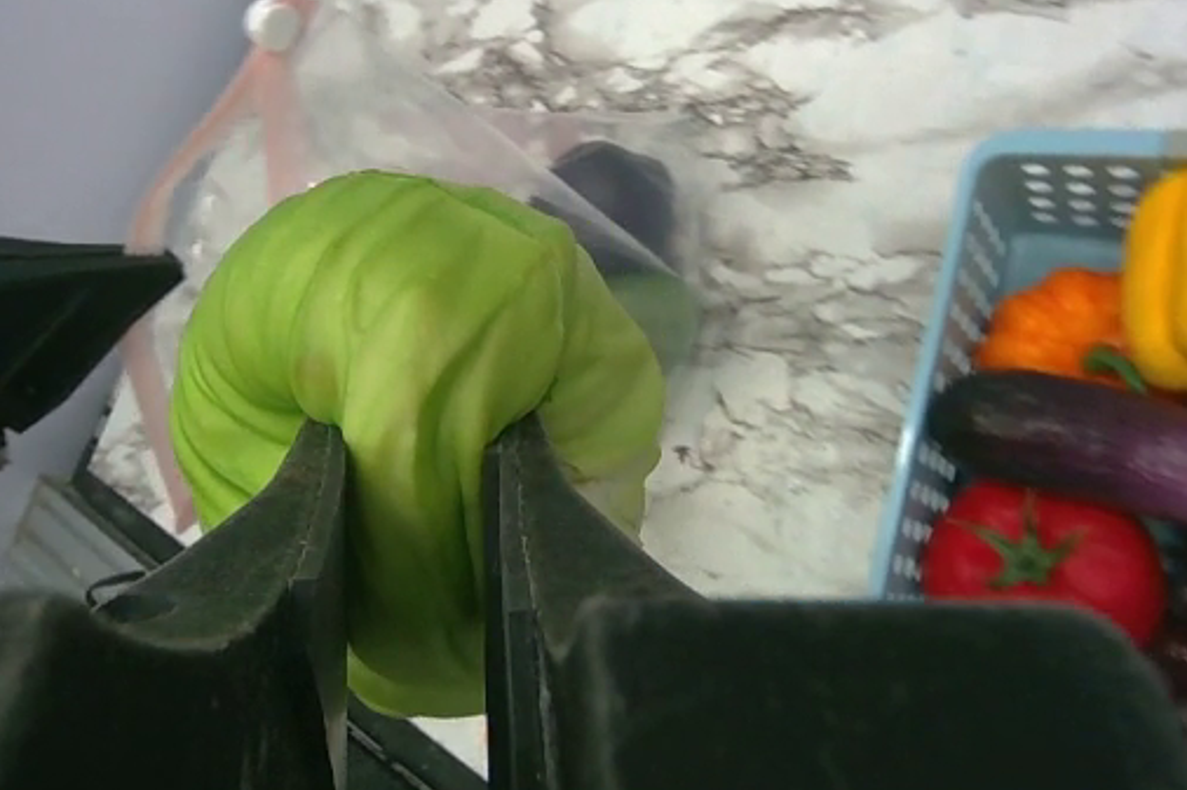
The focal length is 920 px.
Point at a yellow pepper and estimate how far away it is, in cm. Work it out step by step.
Location: (1174, 240)
Endpoints: (1172, 174), (1172, 390)
Span in the image = 390 - 174 = 216 px
Real span ≈ 7.8 cm
Depth = focal length × real span / span in the image = 920 × 7.8 / 216 = 33.2 cm
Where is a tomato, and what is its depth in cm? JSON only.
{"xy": [1007, 545], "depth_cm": 34.0}
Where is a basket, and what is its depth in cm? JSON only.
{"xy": [1045, 205], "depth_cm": 39.2}
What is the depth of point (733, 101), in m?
0.537
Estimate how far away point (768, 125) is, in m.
0.521
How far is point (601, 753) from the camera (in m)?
0.031
